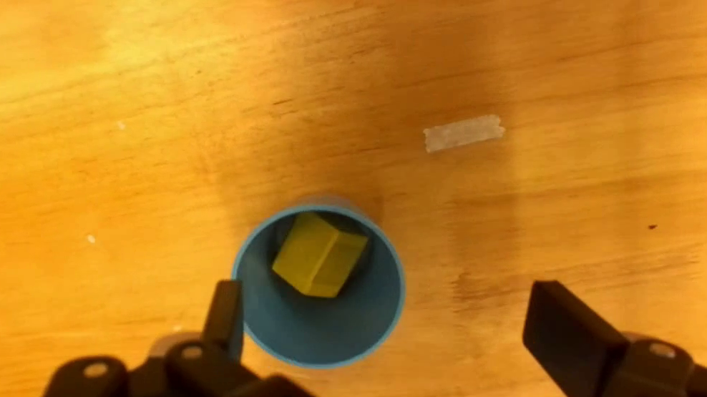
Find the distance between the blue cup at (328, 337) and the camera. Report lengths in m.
approx. 0.270 metres

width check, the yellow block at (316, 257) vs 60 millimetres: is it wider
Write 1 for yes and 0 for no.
0

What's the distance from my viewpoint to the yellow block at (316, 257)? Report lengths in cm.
approx. 28.5 centimetres

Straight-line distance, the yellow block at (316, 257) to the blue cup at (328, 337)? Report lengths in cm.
approx. 4.4 centimetres

